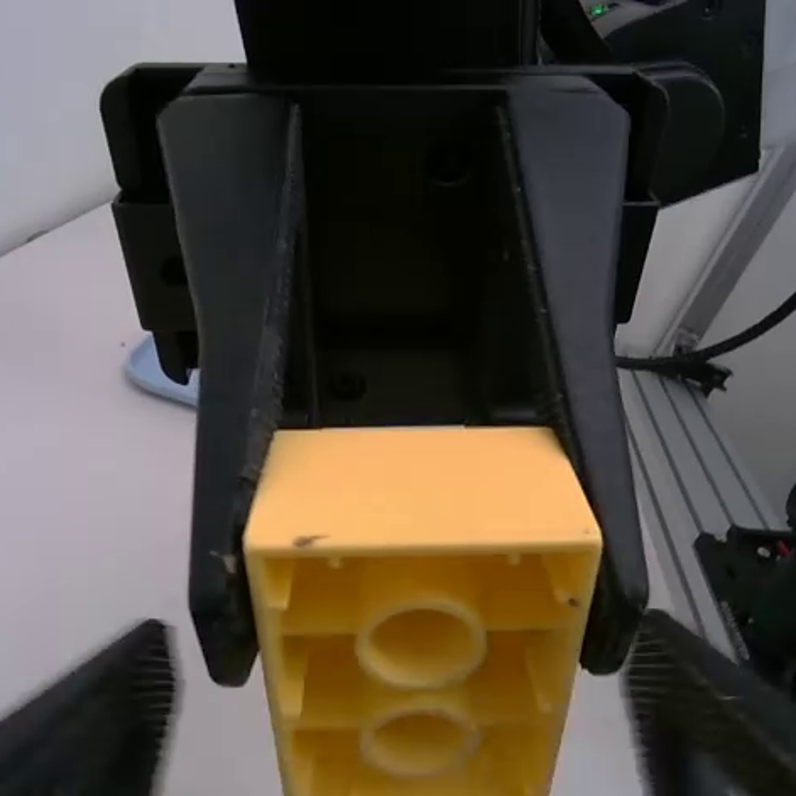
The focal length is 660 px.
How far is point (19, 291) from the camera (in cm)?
59.7
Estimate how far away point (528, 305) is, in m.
0.086
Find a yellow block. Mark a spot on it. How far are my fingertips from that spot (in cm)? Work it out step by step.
Where the fingertips would meet: at (403, 651), depth ≈ 9.5 cm
Yellow block: at (423, 490), depth ≈ 6.6 cm
Ahead = object depth − fingertip depth = 6.6 − 9.5 = -2.9 cm
Right of the fingertips ≈ 0.2 cm
Down from the fingertips ≈ -2.7 cm
Distance = √(ahead² + right² + down²) = √((-2.9)² + 0.2² + (-2.7)²) = 4.0 cm
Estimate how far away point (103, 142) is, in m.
0.784
